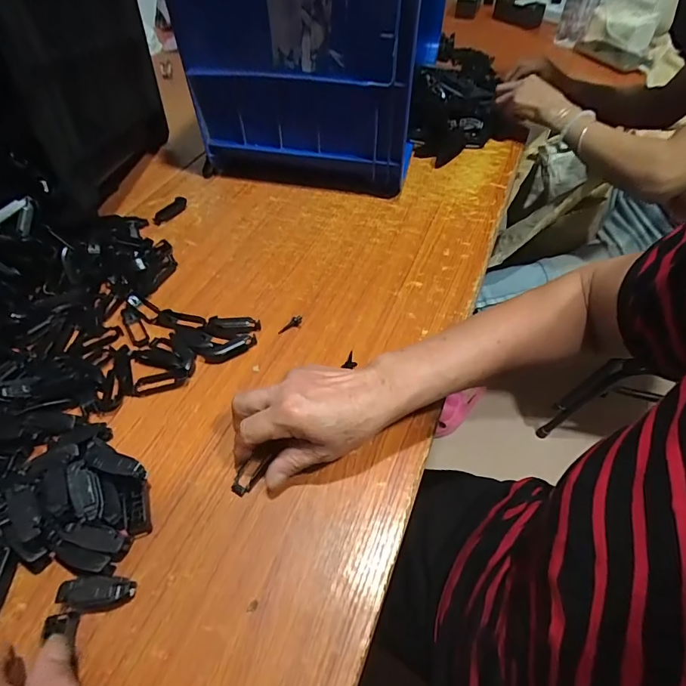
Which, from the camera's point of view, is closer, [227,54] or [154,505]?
[154,505]

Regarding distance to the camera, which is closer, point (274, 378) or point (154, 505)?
point (154, 505)

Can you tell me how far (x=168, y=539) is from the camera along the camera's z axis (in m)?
0.338

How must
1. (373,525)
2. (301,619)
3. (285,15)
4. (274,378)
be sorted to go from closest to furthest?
(301,619)
(373,525)
(274,378)
(285,15)

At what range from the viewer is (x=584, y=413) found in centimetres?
100.6

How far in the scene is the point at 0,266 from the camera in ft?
1.536

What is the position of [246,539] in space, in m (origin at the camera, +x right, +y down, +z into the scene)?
(-0.076, 0.156, 0.336)

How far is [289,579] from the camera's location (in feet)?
1.046

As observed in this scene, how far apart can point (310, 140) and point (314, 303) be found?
252 mm

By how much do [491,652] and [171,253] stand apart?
20.80 inches

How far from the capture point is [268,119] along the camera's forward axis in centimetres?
58.1

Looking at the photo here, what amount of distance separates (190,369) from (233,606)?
22.0 cm

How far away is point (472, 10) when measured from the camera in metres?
1.166

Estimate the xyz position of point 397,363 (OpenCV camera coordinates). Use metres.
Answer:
(0.044, 0.017, 0.347)

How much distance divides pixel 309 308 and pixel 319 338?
4.9cm

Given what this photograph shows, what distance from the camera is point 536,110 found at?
2.208ft

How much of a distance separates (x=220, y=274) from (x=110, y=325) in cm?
13.7

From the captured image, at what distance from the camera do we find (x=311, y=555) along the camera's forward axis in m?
0.329

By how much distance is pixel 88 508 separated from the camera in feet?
1.068

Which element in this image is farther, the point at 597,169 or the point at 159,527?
the point at 597,169

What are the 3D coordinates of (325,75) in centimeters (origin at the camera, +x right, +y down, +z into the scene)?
(-2.2, -32.8, 52.0)

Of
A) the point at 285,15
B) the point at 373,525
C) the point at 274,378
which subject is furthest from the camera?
the point at 285,15

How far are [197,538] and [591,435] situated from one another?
0.975 m
